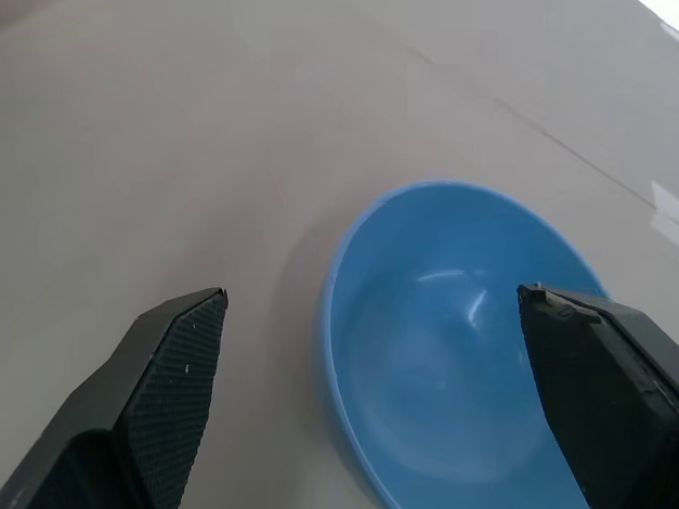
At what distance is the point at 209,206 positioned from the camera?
0.623 ft

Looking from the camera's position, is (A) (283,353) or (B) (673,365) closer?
(B) (673,365)

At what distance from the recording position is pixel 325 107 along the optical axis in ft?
0.810

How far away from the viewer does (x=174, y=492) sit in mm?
70

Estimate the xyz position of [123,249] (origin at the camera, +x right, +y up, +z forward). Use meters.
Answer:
(-0.085, 0.002, 0.167)

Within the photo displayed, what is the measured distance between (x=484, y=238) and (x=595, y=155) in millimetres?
230

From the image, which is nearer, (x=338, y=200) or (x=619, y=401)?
(x=619, y=401)

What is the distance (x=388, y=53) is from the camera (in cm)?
29.8

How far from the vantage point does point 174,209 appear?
0.600ft

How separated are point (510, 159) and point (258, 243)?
0.205m

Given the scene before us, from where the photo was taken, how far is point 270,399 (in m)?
0.161

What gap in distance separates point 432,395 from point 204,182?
0.456ft

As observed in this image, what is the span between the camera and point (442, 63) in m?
0.322

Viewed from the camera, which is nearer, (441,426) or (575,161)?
(441,426)

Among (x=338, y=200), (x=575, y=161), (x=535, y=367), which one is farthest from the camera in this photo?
(x=575, y=161)

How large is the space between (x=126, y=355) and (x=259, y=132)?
0.171 m

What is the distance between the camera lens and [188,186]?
0.190 meters

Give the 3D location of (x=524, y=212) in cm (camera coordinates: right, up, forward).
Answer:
(8.4, 1.9, 19.4)

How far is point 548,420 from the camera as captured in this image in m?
0.085

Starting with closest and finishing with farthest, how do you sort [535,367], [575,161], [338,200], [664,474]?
[664,474]
[535,367]
[338,200]
[575,161]

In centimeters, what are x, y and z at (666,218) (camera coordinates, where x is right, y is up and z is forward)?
(27.8, 3.1, 36.3)

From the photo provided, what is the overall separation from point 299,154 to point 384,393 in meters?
0.126

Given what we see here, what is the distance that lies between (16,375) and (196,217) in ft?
0.282
